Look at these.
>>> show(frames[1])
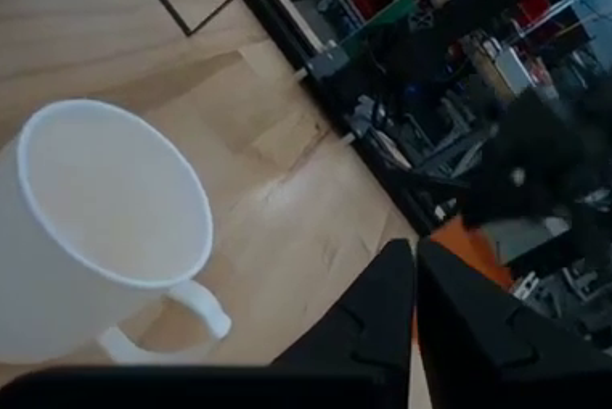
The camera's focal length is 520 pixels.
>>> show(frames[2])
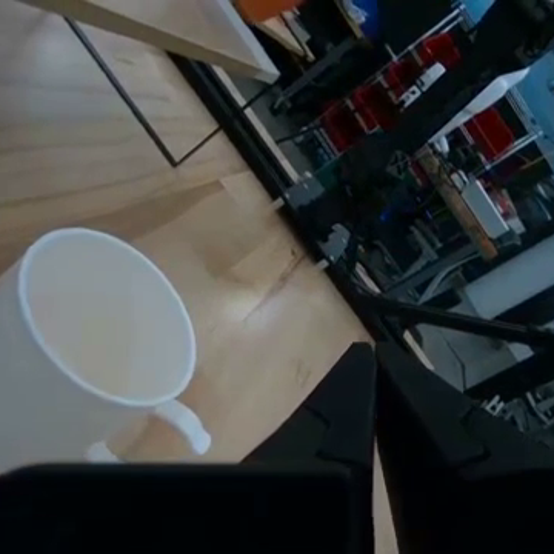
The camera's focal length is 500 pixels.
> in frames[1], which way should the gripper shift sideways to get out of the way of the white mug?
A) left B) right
B
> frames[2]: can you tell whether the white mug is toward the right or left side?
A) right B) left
B
